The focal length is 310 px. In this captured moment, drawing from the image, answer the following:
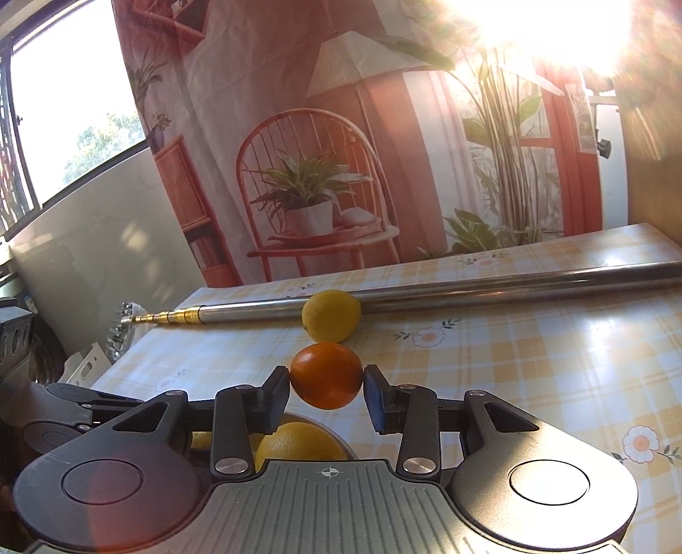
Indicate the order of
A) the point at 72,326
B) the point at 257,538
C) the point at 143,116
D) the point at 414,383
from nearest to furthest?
1. the point at 257,538
2. the point at 414,383
3. the point at 143,116
4. the point at 72,326

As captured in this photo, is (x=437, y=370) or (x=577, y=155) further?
(x=577, y=155)

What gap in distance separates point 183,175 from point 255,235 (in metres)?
0.320

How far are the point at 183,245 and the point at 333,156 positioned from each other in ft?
2.772

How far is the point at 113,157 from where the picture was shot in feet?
3.710

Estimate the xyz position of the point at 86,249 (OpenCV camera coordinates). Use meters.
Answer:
(-1.063, -0.213, 1.106)

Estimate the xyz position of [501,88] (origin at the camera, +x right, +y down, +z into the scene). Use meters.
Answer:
(0.341, -0.410, 0.454)

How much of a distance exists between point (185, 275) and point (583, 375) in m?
1.397

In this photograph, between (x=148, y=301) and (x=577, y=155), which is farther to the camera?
(x=148, y=301)

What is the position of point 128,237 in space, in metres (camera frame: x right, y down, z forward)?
(-0.852, -0.261, 1.162)

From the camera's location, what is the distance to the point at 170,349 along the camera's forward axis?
17.77 inches

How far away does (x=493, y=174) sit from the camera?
22.22 inches

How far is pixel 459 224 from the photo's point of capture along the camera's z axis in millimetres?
661

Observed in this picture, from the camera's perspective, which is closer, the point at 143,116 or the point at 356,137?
the point at 356,137

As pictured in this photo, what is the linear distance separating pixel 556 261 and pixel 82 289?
161.9 centimetres

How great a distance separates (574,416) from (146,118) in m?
1.242

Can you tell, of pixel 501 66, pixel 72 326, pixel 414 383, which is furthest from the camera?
pixel 72 326

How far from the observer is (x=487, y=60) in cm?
43.4

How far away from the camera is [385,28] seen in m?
0.475

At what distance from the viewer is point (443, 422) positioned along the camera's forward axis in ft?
0.278

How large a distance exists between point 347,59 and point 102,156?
1275 mm

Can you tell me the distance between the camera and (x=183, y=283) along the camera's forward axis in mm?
1310

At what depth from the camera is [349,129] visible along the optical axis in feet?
2.110
